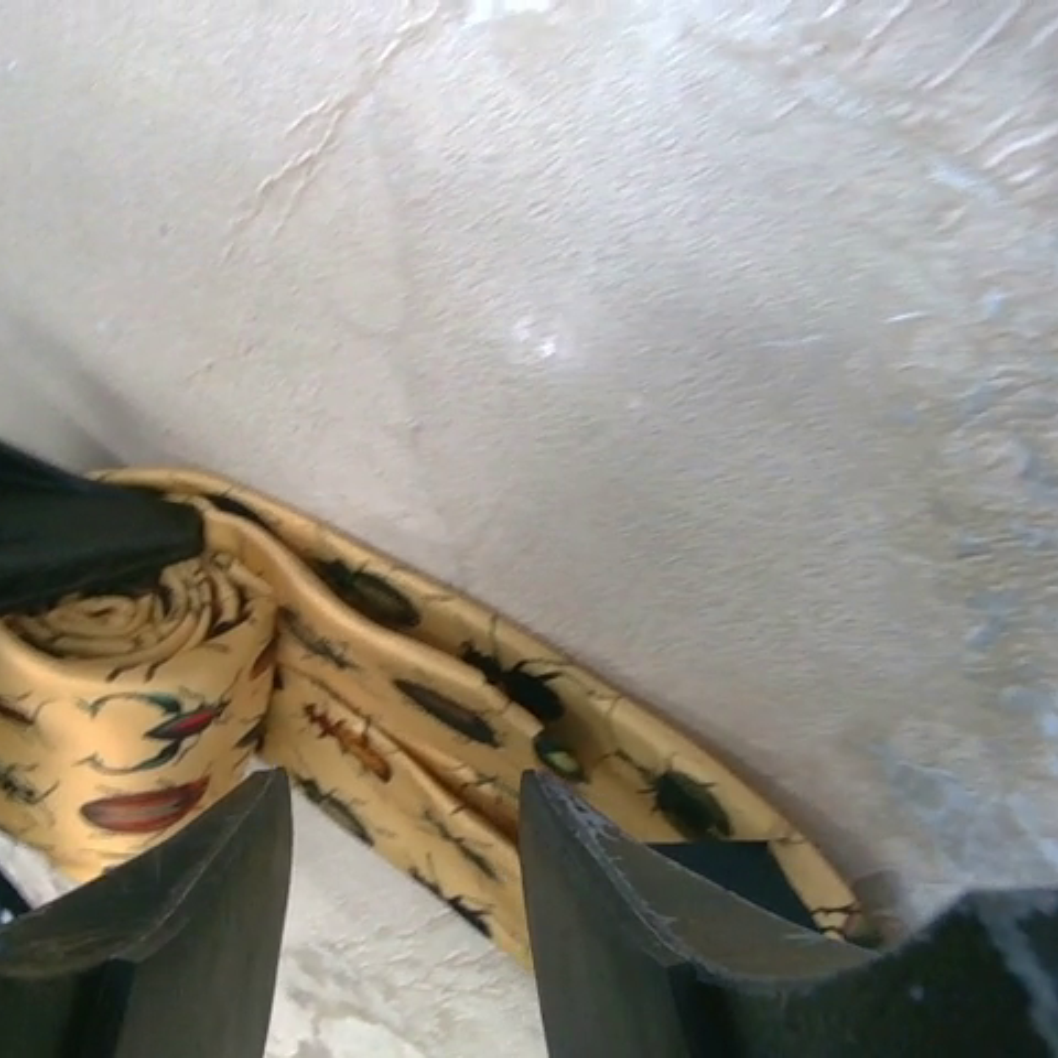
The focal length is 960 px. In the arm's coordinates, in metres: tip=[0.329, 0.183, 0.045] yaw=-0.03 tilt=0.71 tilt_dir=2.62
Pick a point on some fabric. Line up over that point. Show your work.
Fabric: pixel (289, 651)
Where the gripper would land: (506, 687)
Offset right in the image ≈ -0.050 m
Offset up in the image ≈ -0.009 m (as if seen from straight overhead; perspective puts the point's pixel above the landing spot)
Image right, in the arm's axes = (cos(yaw), sin(yaw)) = (cos(-0.03), sin(-0.03)) = (1.000, -0.030)
Image up, in the arm's axes = (-sin(yaw), cos(yaw)) = (0.030, 1.000)
Move = offset right × image right + offset up × image up = -0.050 × (1.000, -0.030) + (-0.009) × (0.030, 1.000) = (-0.050, -0.007) m
New position = tip + move = (0.329, 0.183) + (-0.050, -0.007) = (0.279, 0.176) m
Distance to move = √((-0.050)² + (-0.007)²) = 0.050 m
Lined up before moving (within 0.02 m)? 0.050 ≥ 0.02, so no
